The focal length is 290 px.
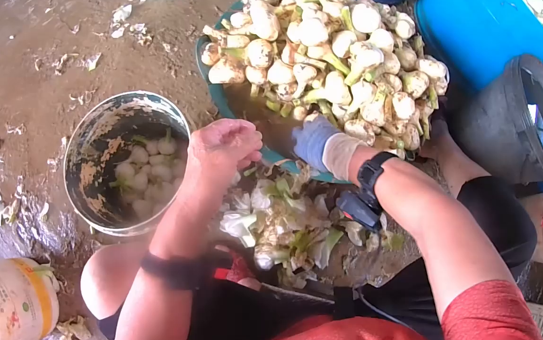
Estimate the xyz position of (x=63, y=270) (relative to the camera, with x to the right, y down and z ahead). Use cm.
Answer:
(-55.6, 25.5, 59.8)

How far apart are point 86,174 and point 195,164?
351 millimetres

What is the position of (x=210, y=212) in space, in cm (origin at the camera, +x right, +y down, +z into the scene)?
(-6.3, 4.3, 29.2)

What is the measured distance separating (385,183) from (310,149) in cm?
16.9

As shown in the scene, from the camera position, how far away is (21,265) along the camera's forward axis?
496 mm

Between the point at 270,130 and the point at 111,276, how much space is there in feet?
1.302

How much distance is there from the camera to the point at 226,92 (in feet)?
1.911

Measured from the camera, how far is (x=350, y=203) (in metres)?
0.383

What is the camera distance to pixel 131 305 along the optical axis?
25.8 centimetres

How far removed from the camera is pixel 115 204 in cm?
57.8

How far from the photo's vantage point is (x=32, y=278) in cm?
50.0

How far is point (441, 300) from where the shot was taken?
22.4cm

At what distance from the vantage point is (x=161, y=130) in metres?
0.661

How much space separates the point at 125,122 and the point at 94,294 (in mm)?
383

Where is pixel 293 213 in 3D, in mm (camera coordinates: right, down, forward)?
(49, 95, 628)

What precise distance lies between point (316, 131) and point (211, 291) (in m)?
0.330

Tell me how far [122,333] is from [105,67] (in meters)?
0.775

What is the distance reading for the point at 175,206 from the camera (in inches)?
11.25
